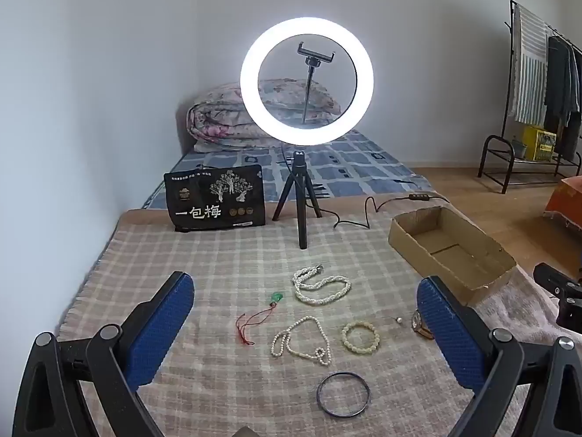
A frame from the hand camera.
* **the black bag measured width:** 14.4cm.
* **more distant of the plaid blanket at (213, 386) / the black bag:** The black bag.
